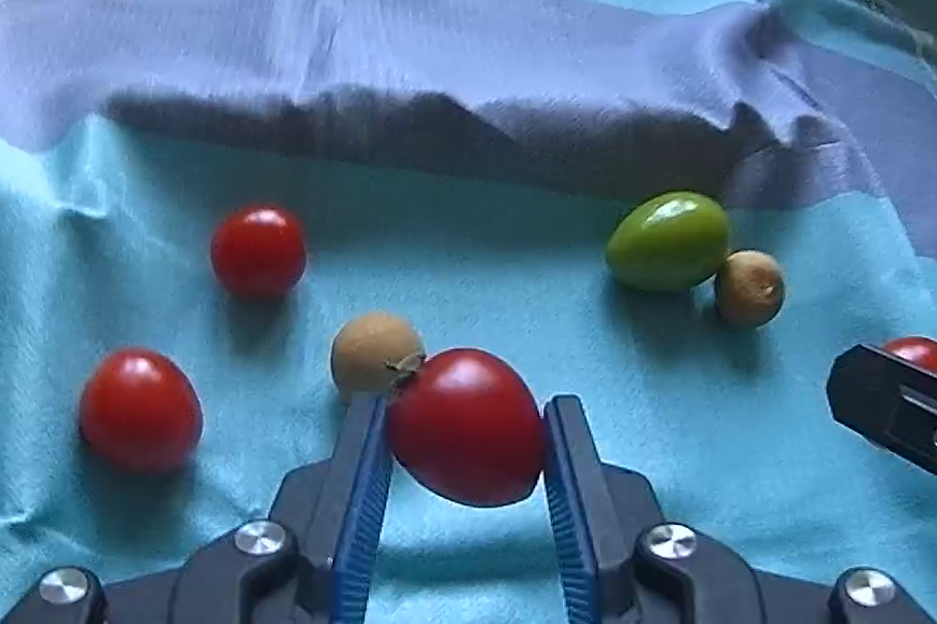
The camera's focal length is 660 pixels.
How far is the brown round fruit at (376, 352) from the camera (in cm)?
17.4
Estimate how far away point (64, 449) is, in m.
0.129
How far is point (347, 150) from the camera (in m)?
0.206
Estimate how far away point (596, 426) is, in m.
0.191
